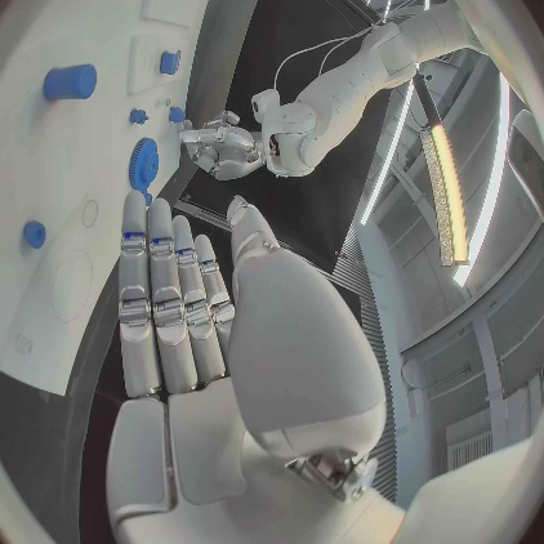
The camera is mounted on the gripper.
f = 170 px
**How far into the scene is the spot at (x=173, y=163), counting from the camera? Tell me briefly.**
The spot at (x=173, y=163) sits 12.2 in from the camera.

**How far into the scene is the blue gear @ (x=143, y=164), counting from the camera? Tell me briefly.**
The blue gear @ (x=143, y=164) sits 6.9 in from the camera.

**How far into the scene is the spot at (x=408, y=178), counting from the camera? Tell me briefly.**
The spot at (x=408, y=178) sits 83.0 in from the camera.

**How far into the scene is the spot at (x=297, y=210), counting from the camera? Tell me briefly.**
The spot at (x=297, y=210) sits 47.8 in from the camera.

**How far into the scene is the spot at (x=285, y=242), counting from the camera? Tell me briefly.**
The spot at (x=285, y=242) sits 50.3 in from the camera.

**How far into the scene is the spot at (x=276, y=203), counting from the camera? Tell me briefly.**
The spot at (x=276, y=203) sits 46.2 in from the camera.

